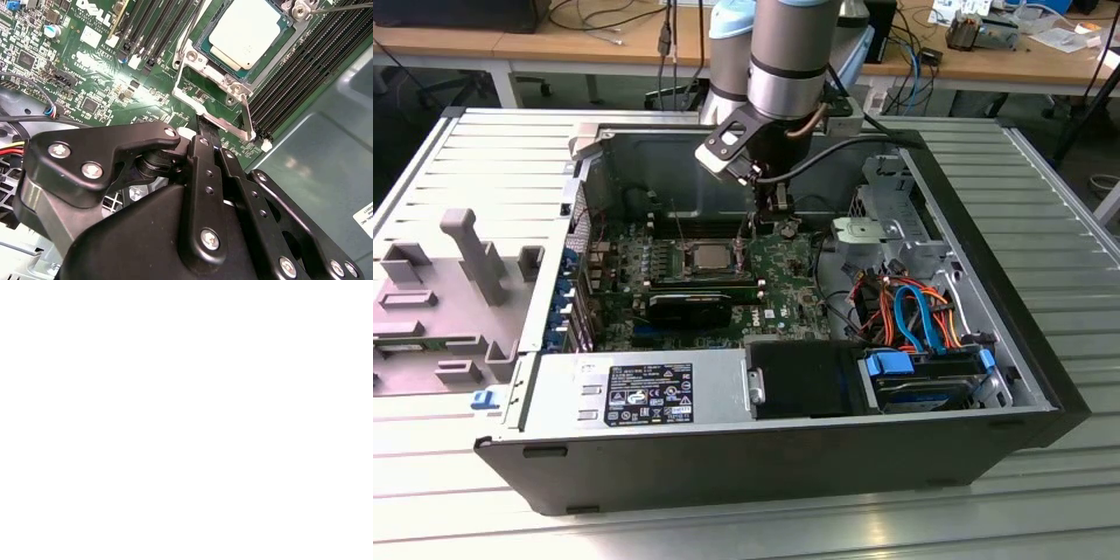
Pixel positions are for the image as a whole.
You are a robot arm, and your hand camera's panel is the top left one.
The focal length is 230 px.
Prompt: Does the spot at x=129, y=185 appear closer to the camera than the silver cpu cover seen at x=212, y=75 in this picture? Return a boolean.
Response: True

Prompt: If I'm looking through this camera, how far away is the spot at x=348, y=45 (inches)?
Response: 7.2 in

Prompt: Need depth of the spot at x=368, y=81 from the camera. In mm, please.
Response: 176 mm

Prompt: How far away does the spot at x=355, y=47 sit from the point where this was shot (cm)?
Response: 18.3 cm

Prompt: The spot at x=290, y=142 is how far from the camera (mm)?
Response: 211 mm

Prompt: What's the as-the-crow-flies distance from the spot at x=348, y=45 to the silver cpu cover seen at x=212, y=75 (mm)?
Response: 110 mm

